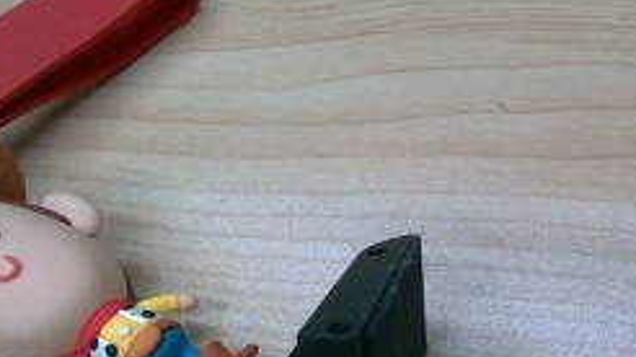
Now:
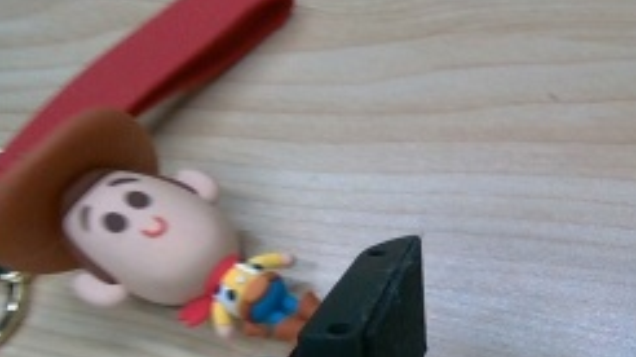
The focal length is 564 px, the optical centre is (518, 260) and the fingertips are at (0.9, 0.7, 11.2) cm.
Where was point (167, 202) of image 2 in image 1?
[27, 235]
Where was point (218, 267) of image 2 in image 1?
[95, 316]
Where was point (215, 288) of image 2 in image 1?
[92, 342]
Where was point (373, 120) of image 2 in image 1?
[295, 131]
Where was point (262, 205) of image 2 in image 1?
[159, 234]
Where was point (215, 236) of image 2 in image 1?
[94, 276]
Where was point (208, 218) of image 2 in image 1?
[84, 254]
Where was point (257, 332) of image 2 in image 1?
out of view
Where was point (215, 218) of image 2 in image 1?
[95, 253]
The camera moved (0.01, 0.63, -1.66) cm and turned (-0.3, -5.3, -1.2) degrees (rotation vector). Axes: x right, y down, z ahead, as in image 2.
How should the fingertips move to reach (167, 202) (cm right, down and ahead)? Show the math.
In image 1: (27, 235)
Lens distortion: small
Without the rotation = (27, 235) rotated by (0.3, 5.3, 1.2) degrees = (113, 225)
Shift in x = 113 - 167 = -54 px
Pixels from centre = 113 - 518 = -405 px
Depth = (focal length × move right - pixels from centre × move ahead) / shift = (564 × 0.01 - (-405) × (-1.66)) / (-54) = (5.64 - 672.3) / (-54) = -666.66 / (-54) = 12.3 cm
Right of the camera = (x - centre x) × depth / focal length = (167 - 518) × 12.3 / 564 = -7.7 cm
Down from the camera = (y - centre y) × depth / focal length = (202 - 260) × 12.3 / 564 = -1.3 cm
From the fingertips = (right, down, depth) - fingertips = (-7.7, -1.3, 12.3) - (0.9, 0.7, 11.2) = (-8.6, -2.0, 1.1) cm
Between the fingers? no
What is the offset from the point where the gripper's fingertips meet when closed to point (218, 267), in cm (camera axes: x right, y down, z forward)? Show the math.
In image 1: (95, 316)
Lens distortion: small
Without the rotation = (95, 316) rotated by (0.3, 5.3, 1.2) degrees = (171, 302)
Shift in x = 171 - 218 = -47 px
Pixels from centre = 171 - 518 = -347 px
Depth = (focal length × move right - pixels from centre × move ahead) / shift = (564 × 0.01 - (-347) × (-1.66)) / (-47) = (5.64 - 576.02) / (-47) = -570.38 / (-47) = 12.1 cm
Right of the camera = (x - centre x) × depth / focal length = (218 - 518) × 12.1 / 564 = -6.4 cm
Down from the camera = (y - centre y) × depth / focal length = (267 - 260) × 12.1 / 564 = 0.2 cm
From the fingertips = (right, down, depth) - fingertips = (-6.4, 0.2, 12.1) - (0.9, 0.7, 11.2) = (-7.3, -0.5, 0.9) cm
Between the fingers? no
